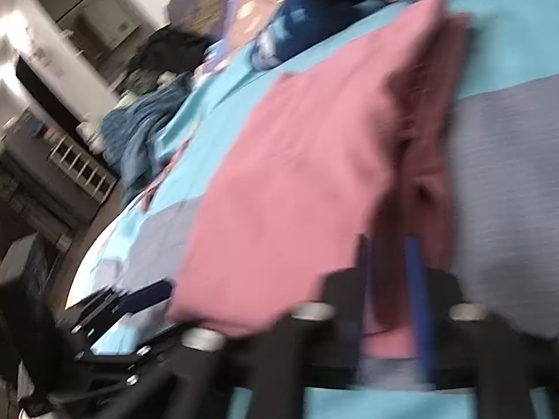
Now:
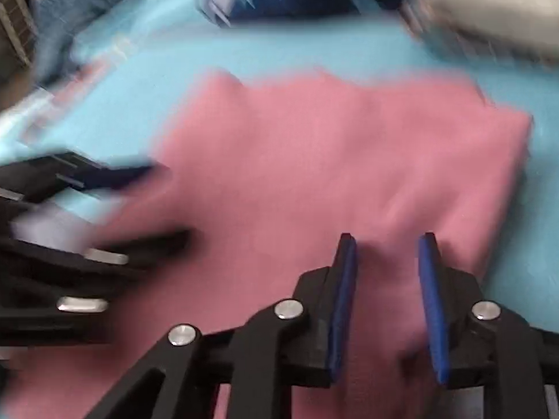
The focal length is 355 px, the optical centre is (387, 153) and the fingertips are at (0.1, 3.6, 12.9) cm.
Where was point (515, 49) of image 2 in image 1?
out of view
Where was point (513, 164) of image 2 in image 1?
[460, 34]
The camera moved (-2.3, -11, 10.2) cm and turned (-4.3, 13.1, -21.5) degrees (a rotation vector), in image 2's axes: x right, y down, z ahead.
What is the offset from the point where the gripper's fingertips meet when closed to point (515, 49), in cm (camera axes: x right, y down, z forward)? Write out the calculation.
In image 1: out of view, so can't triangulate
Estimated depth ≈ 23.3 cm
Right of the camera ≈ 9.1 cm
Down from the camera ≈ -7.4 cm
From the fingertips = (right, down, depth) - fingertips = (9.1, -7.4, 23.3) - (0.1, 3.6, 12.9) = (9.0, -11.0, 10.4) cm
Would the fingertips close on that exact spot? no
